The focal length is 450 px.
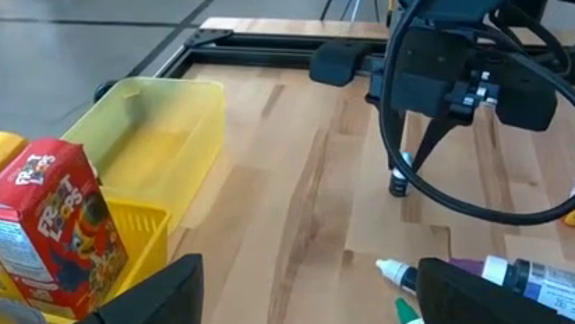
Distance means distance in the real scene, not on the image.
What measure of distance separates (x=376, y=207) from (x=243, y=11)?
2.976 meters

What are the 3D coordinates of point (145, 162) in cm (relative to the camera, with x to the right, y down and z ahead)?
(-15.6, 0.1, 49.1)

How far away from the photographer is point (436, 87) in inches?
11.94

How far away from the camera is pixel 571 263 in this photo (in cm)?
36.1

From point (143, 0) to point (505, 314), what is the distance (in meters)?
3.748

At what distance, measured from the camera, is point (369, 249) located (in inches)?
15.03

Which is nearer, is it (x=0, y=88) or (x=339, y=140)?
(x=339, y=140)

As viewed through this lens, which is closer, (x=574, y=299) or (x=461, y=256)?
(x=574, y=299)

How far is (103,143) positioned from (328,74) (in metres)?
0.259

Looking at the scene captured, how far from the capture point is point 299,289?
351 millimetres

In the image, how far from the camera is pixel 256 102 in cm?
58.4

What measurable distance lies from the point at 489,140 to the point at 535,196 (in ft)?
0.303

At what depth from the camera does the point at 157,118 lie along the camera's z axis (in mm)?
533

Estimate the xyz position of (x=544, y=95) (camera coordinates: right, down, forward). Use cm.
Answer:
(17.9, -4.6, 32.5)

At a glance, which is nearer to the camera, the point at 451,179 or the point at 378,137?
the point at 451,179

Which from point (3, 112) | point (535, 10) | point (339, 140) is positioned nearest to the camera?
point (339, 140)

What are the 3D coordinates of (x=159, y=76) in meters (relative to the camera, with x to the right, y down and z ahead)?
(-0.174, -0.116, 0.618)

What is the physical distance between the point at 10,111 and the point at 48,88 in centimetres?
24.6

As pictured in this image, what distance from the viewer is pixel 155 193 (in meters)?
0.365

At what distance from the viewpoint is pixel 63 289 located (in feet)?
0.975

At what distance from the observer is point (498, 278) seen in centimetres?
32.2

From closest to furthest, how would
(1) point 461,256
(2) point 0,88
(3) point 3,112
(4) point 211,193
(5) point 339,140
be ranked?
(1) point 461,256 → (4) point 211,193 → (5) point 339,140 → (3) point 3,112 → (2) point 0,88

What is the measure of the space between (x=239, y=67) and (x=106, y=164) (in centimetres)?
25.9
